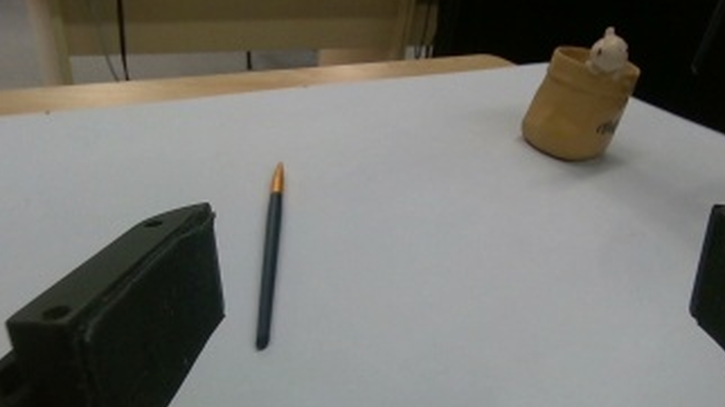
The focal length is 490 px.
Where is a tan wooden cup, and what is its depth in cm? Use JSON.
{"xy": [579, 104], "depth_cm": 38.8}
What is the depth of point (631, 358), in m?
0.23
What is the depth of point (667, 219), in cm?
35.9
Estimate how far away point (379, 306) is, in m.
0.23
